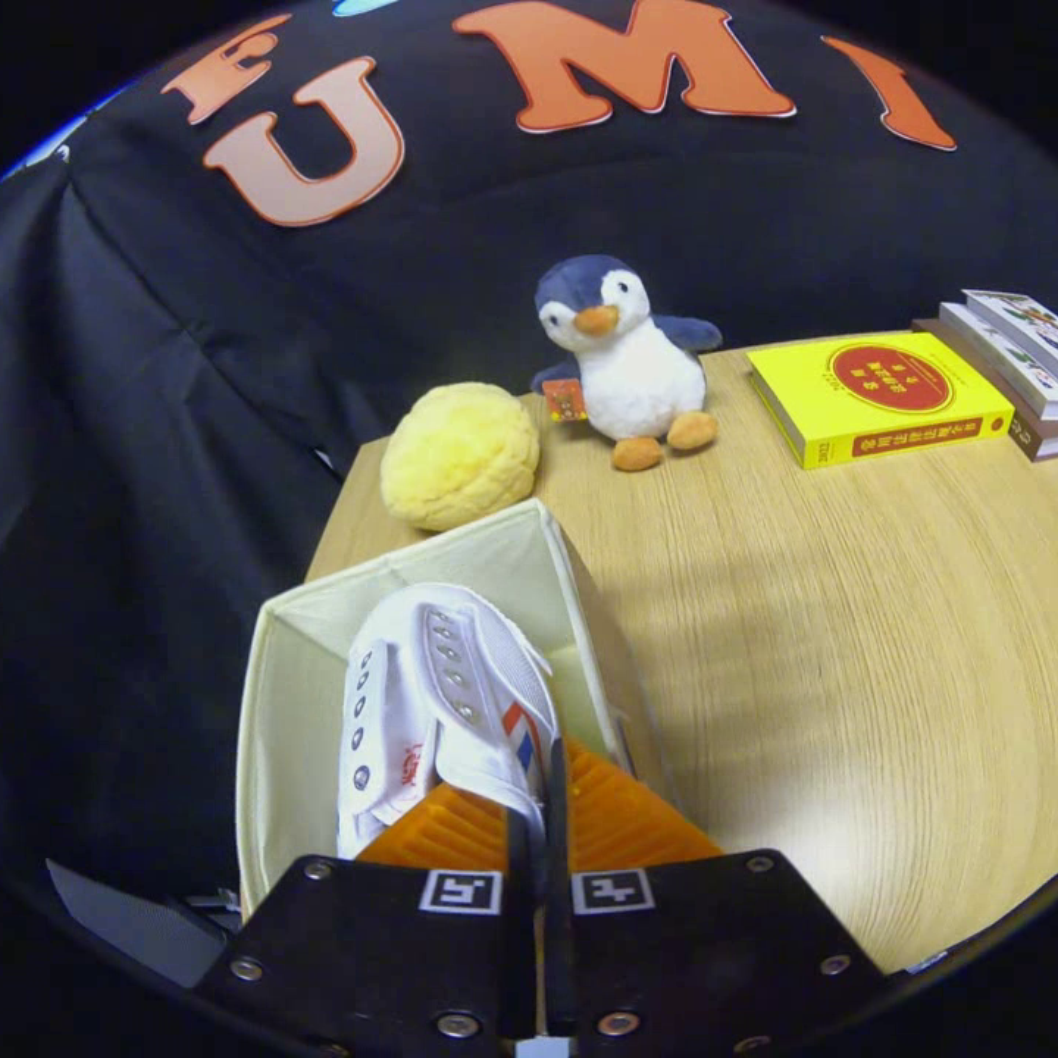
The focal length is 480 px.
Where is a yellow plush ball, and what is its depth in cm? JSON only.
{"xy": [465, 443], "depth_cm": 42.3}
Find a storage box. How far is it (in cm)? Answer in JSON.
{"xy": [503, 556], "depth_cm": 25.6}
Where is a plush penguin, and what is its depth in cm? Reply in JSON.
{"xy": [634, 350], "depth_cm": 39.9}
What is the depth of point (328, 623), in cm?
27.3
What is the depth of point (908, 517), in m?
0.32
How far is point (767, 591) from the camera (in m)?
0.34
